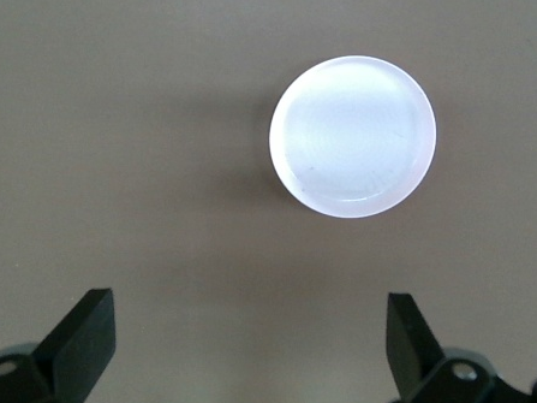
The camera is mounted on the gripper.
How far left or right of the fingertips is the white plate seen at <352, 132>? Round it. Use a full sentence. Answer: The left/right displacement of the white plate seen at <352, 132> relative to the tool tip is 9 centimetres right.
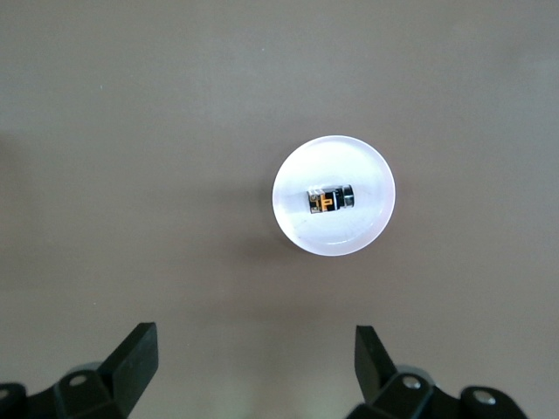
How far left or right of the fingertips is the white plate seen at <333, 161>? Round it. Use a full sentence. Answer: The left/right displacement of the white plate seen at <333, 161> relative to the tool tip is 9 centimetres right.
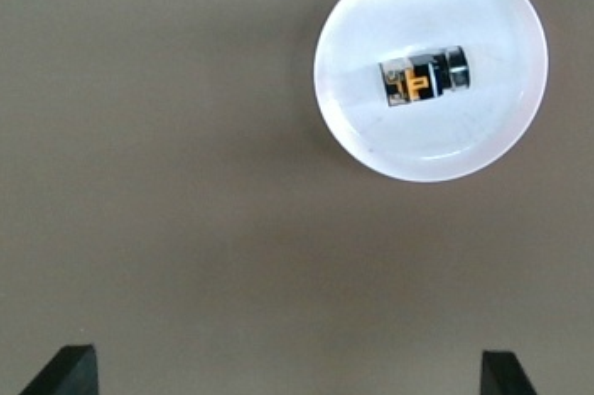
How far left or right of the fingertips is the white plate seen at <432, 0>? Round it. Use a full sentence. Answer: The left/right displacement of the white plate seen at <432, 0> relative to the tool tip is 9 centimetres right.
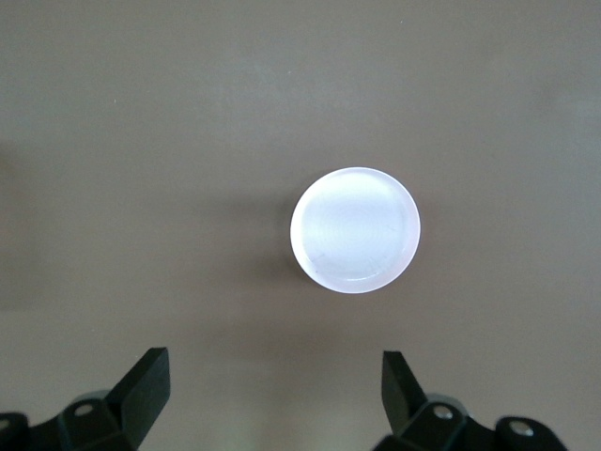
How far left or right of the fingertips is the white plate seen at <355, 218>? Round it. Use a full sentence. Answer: The left/right displacement of the white plate seen at <355, 218> relative to the tool tip is 9 centimetres right.
